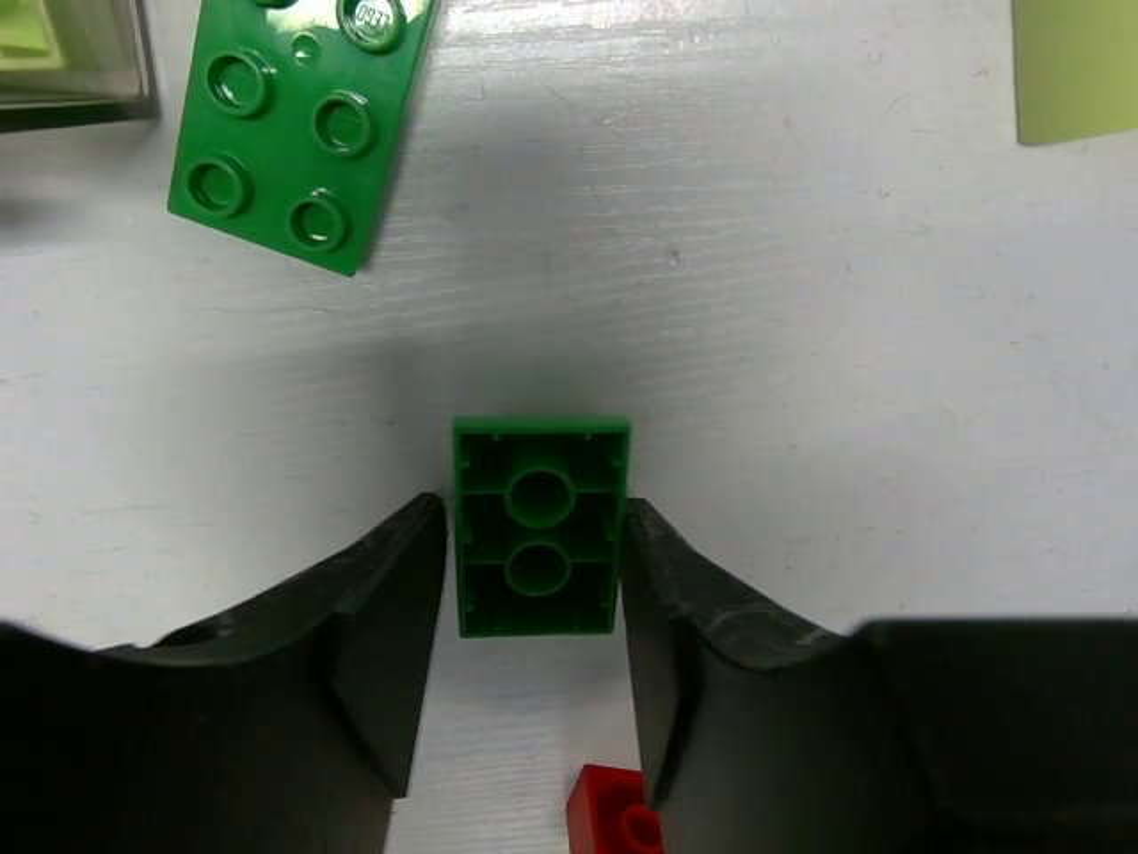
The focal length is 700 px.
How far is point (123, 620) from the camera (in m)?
0.160
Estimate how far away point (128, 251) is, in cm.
12.5
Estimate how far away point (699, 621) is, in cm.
8.1
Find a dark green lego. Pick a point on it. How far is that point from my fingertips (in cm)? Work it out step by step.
Where the fingertips would meet: pixel (530, 512), depth ≈ 14.9 cm
Dark green lego: pixel (303, 84), depth ≈ 10.7 cm
Forward = object depth - fingertip depth = 10.7 - 14.9 = -4.2 cm
Right of the fingertips ≈ -3.4 cm
Down from the fingertips ≈ -7.1 cm
Straight-line distance = sqrt(forward^2 + right^2 + down^2) = sqrt((-4.2)^2 + (-3.4)^2 + (-7.1)^2) = 8.9 cm
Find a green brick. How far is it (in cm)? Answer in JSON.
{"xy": [539, 481], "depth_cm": 13.4}
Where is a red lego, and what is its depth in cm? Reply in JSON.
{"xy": [610, 819], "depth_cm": 18.1}
